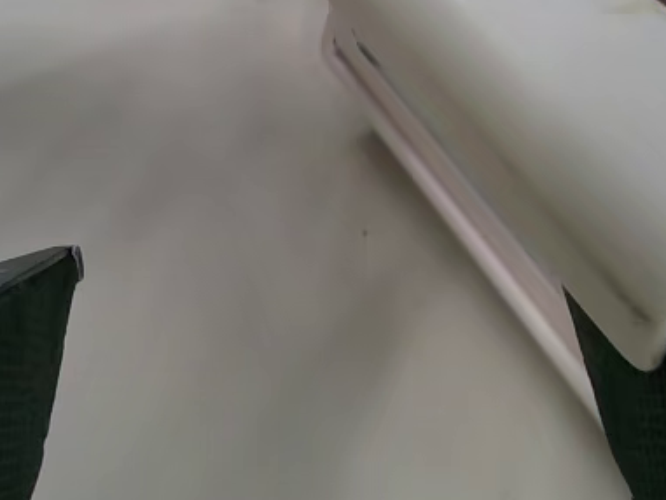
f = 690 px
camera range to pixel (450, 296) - 9.5 inches
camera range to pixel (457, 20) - 2.9 inches
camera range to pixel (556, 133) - 2.7 inches
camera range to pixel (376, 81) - 9.7 inches
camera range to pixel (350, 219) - 9.9 inches
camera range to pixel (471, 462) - 8.2 inches
